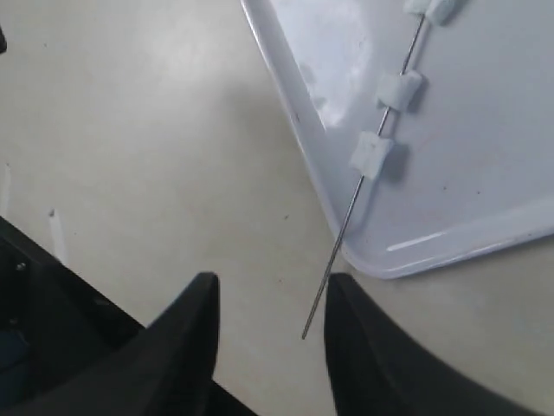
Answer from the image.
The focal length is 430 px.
- what correction lines the end effector up with the metal skewer at (418, 30)? horizontal and vertical
- 0.088 m to the right / 0.072 m up
- Need depth of the tray at (464, 190) from the camera.
- roughly 0.248 m
- How far apart sideways are the gripper tips and the tray at (464, 190), and in what direction?
- 0.111 m to the right
- How far is it, along the gripper's heading, from the fingertips to the metal skewer at (418, 30)?
- roughly 0.171 m
